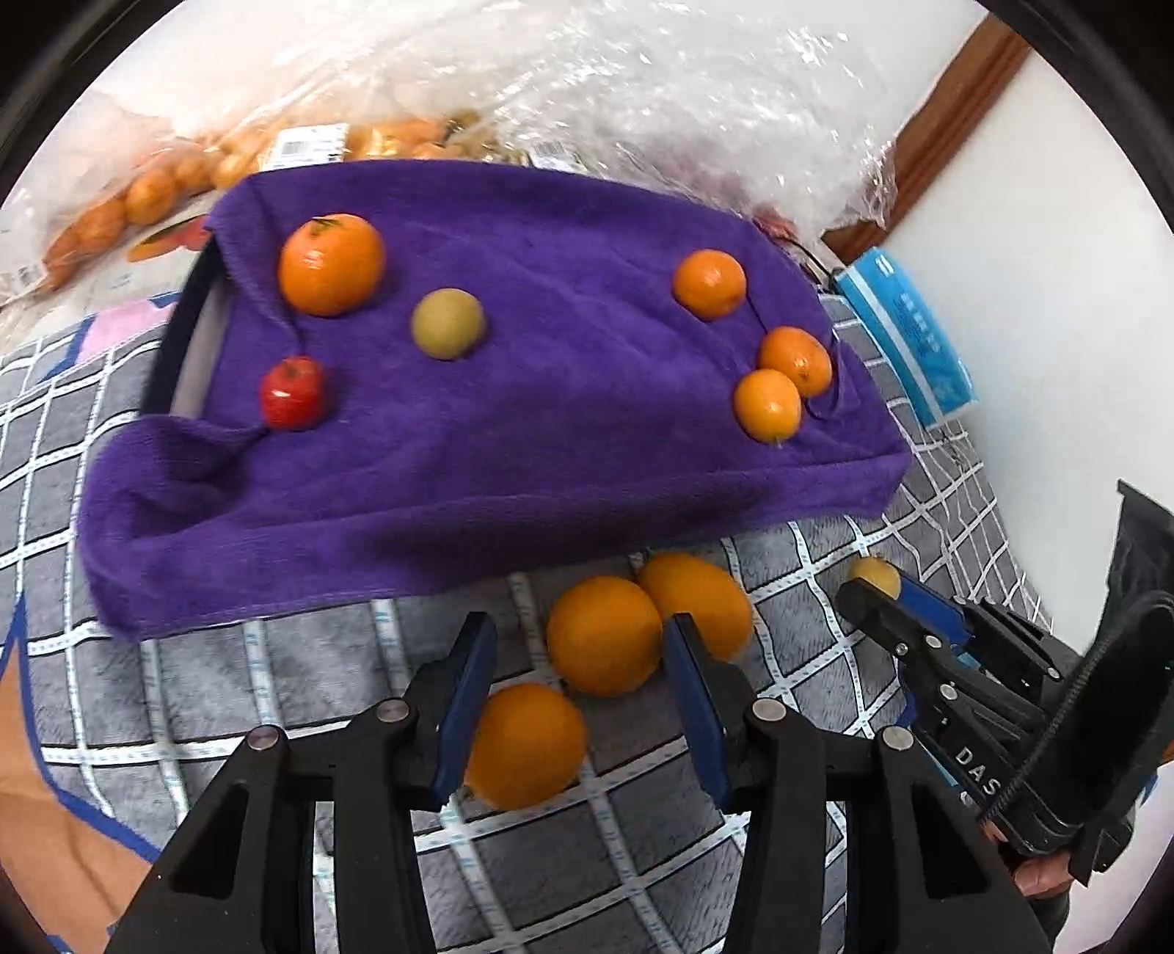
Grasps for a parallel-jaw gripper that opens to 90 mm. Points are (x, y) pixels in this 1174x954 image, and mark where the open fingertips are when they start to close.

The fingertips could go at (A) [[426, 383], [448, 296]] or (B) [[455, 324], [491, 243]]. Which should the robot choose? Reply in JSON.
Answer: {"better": "A", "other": "finger_hits_object"}

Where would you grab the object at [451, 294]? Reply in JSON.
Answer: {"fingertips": [[385, 332], [507, 343]]}

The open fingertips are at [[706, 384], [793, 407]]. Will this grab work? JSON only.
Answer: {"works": true}

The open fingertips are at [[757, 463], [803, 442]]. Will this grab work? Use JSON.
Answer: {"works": false, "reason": "slips"}

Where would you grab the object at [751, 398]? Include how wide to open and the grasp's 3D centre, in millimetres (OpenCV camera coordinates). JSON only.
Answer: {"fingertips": [[704, 401], [806, 428]], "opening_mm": 64, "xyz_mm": [84, -44, 195]}

